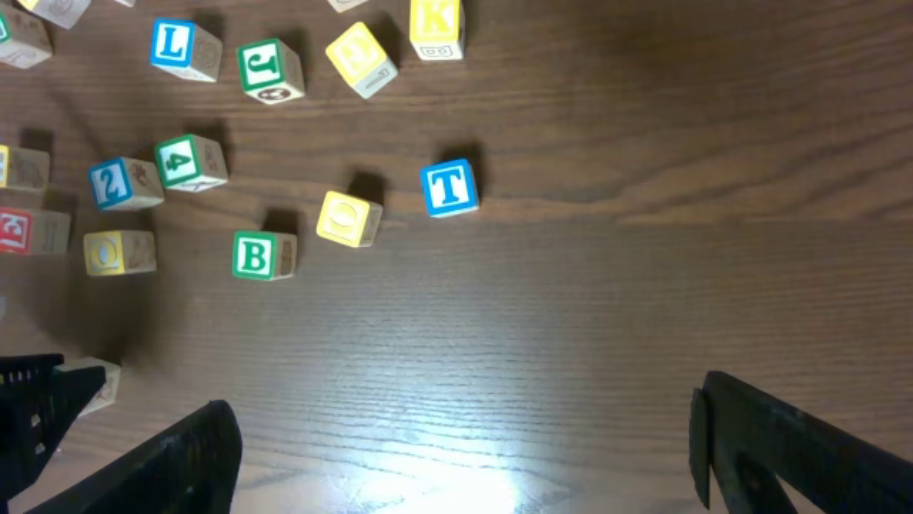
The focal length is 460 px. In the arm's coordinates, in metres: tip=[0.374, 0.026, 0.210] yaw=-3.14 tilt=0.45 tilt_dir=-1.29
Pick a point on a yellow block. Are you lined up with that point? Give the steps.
Yellow block: at (357, 54)
Where the gripper would land: (496, 309)
Error right in the image ~ -0.087 m
Error up in the image ~ 0.160 m
Image right, in the arm's axes = (cos(yaw), sin(yaw)) = (cos(-3.14), sin(-3.14)) = (-1.000, -0.002)
Image up, in the arm's axes = (-sin(yaw), cos(yaw)) = (0.002, -1.000)
Move = error right * image right + error up * image up = -0.087 * (-1.000, -0.002) + 0.160 * (0.002, -1.000) = (0.087, -0.160) m
New position = tip + move = (0.374, 0.026) + (0.087, -0.160) = (0.461, -0.134) m
Distance to move = sqrt(0.087**2 + (-0.160)**2) = 0.182 m
Lined up (within 0.02 m)? 0.182 >= 0.02, so no
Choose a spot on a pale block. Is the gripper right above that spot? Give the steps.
Pale block: at (26, 49)
Where the gripper would land: (496, 309)
Error right in the image ~ -0.345 m
Error up in the image ~ 0.185 m
Image right, in the arm's axes = (cos(yaw), sin(yaw)) = (cos(-3.14), sin(-3.14)) = (-1.000, -0.002)
Image up, in the arm's axes = (-sin(yaw), cos(yaw)) = (0.002, -1.000)
Move = error right * image right + error up * image up = -0.345 * (-1.000, -0.002) + 0.185 * (0.002, -1.000) = (0.345, -0.184) m
New position = tip + move = (0.374, 0.026) + (0.345, -0.184) = (0.719, -0.158) m
Distance to move = sqrt(0.345**2 + (-0.184)**2) = 0.391 m
Lined up (within 0.02 m)? 0.391 >= 0.02, so no
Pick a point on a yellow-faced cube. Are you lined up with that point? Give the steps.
Yellow-faced cube: at (350, 214)
Where the gripper would land: (496, 309)
Error right in the image ~ -0.092 m
Error up in the image ~ 0.061 m
Image right, in the arm's axes = (cos(yaw), sin(yaw)) = (cos(-3.14), sin(-3.14)) = (-1.000, -0.002)
Image up, in the arm's axes = (-sin(yaw), cos(yaw)) = (0.002, -1.000)
Move = error right * image right + error up * image up = -0.092 * (-1.000, -0.002) + 0.061 * (0.002, -1.000) = (0.092, -0.061) m
New position = tip + move = (0.374, 0.026) + (0.092, -0.061) = (0.466, -0.035) m
Distance to move = sqrt(0.092**2 + (-0.061)**2) = 0.110 m
Lined up (within 0.02 m)? 0.110 >= 0.02, so no
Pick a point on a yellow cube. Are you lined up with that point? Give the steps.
Yellow cube: at (445, 30)
Where the gripper would land: (496, 309)
Error right in the image ~ -0.031 m
Error up in the image ~ 0.172 m
Image right, in the arm's axes = (cos(yaw), sin(yaw)) = (cos(-3.14), sin(-3.14)) = (-1.000, -0.002)
Image up, in the arm's axes = (-sin(yaw), cos(yaw)) = (0.002, -1.000)
Move = error right * image right + error up * image up = -0.031 * (-1.000, -0.002) + 0.172 * (0.002, -1.000) = (0.031, -0.172) m
New position = tip + move = (0.374, 0.026) + (0.031, -0.172) = (0.405, -0.146) m
Distance to move = sqrt(0.031**2 + (-0.172)**2) = 0.175 m
Lined up (within 0.02 m)? 0.175 >= 0.02, so no
